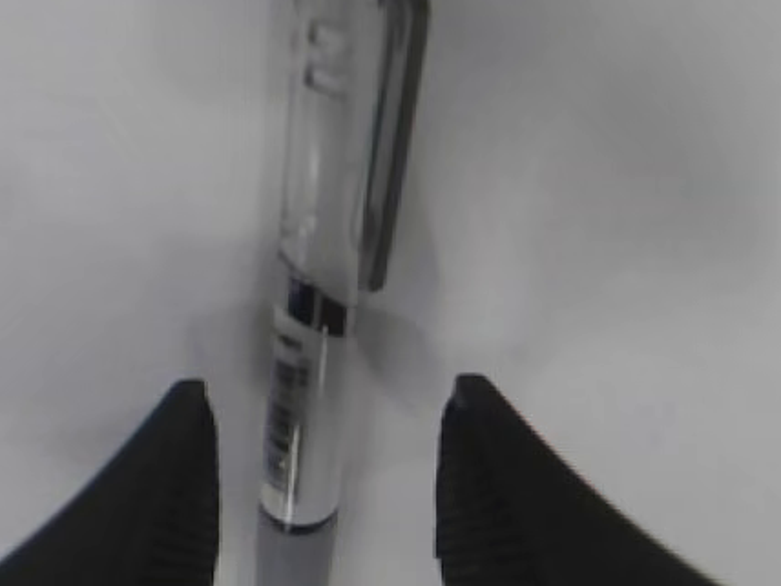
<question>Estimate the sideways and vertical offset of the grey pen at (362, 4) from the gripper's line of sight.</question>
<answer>right 5 mm, up 53 mm</answer>
